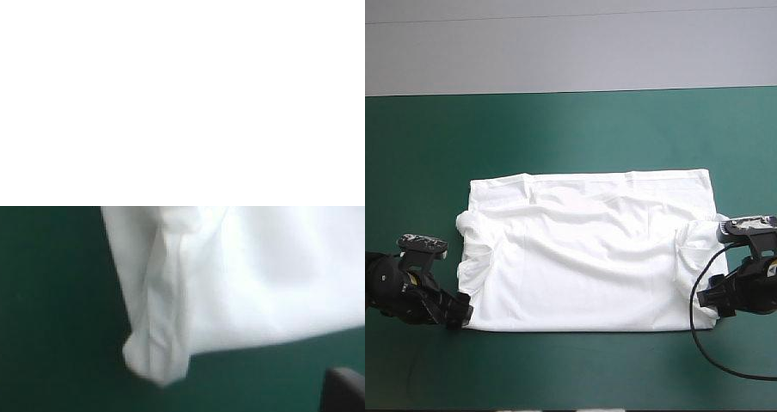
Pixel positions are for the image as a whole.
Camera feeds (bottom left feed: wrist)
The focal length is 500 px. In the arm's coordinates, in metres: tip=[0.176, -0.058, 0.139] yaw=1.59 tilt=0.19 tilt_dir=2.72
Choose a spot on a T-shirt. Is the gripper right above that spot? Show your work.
T-shirt: pixel (158, 359)
Going straight down, the gripper lands at: (134, 334)
Error right in the image: about 0.007 m
Error up in the image: about -0.008 m
Image right, in the arm's axes = (cos(yaw), sin(yaw)) = (cos(1.59), sin(1.59)) = (-0.019, 1.000)
Image up, in the arm's axes = (-sin(yaw), cos(yaw)) = (-1.000, -0.019)
Move = error right * image right + error up * image up = 0.007 * (-0.019, 1.000) + (-0.008) * (-1.000, -0.019) = (0.008, 0.007) m
New position = tip + move = (0.176, -0.058) + (0.008, 0.007) = (0.184, -0.051) m
Length of the move = sqrt(0.008^2 + 0.007^2) = 0.011 m
Lined up (within 0.02 m)? 0.011 < 0.02, so yes
